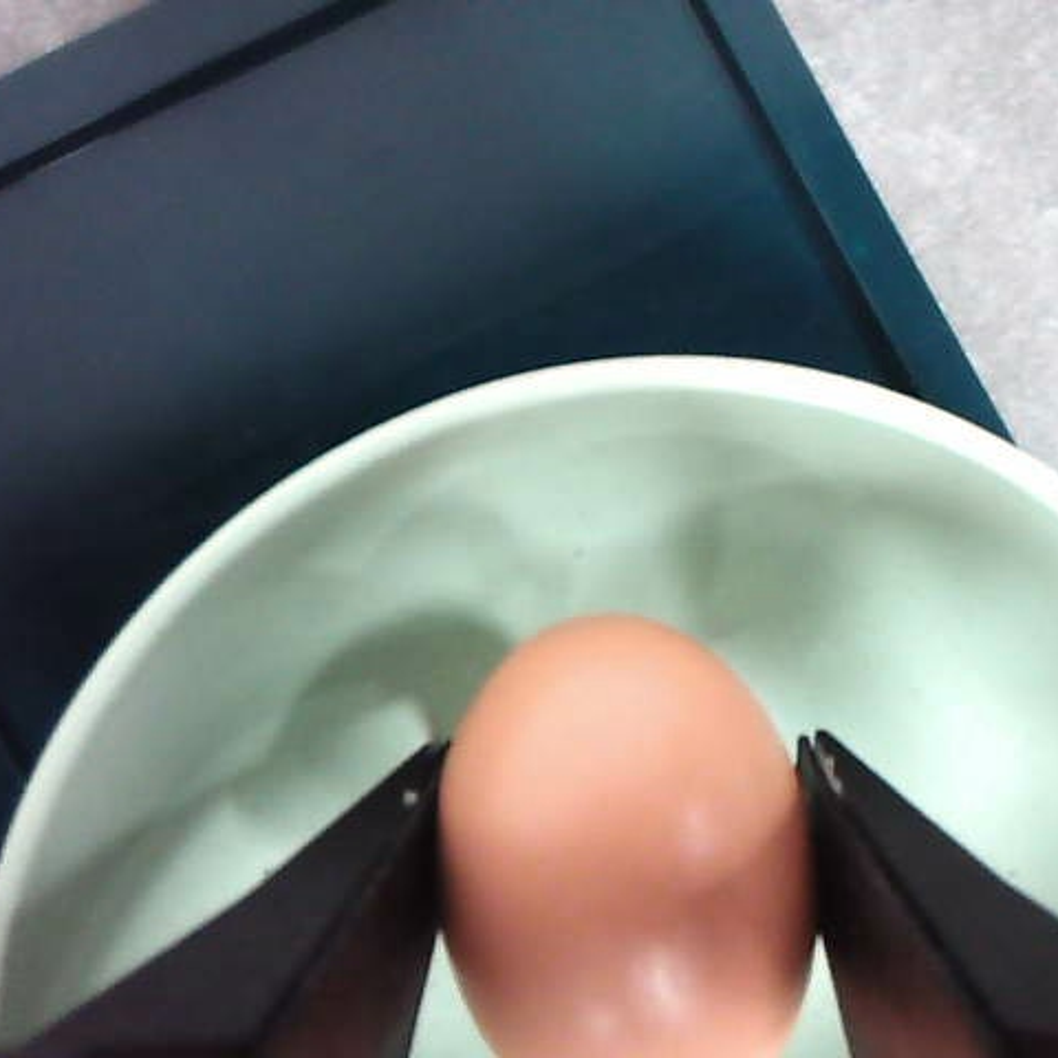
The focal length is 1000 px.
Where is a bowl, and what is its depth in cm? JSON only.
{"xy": [909, 585], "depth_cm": 12.7}
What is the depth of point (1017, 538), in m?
0.109
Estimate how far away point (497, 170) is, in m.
0.157
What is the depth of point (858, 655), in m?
0.142
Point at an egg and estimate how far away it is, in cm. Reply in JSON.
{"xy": [624, 838], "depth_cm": 9.7}
